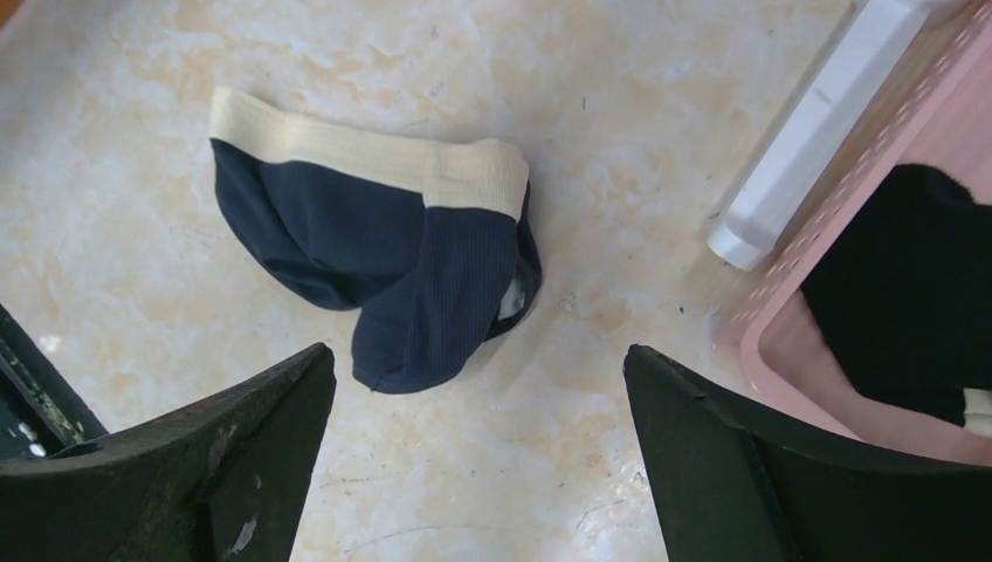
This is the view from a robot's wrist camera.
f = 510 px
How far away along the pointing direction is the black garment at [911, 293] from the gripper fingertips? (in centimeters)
~5.6cm
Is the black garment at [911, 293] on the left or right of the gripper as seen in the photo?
right
